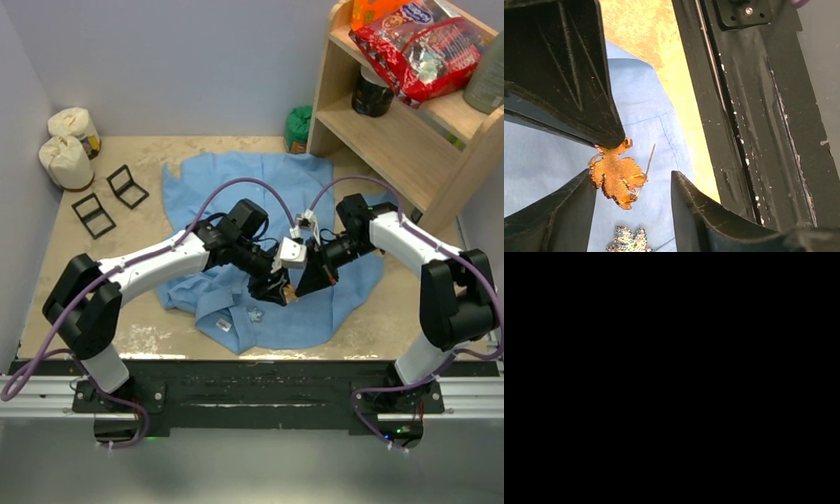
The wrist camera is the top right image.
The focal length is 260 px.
**Question:** whats the distance gripper tips -> the silver brooch located at [628, 245]
Measure in cm. A rough figure will do. Don't use digits.
**Answer:** Thirteen centimetres.

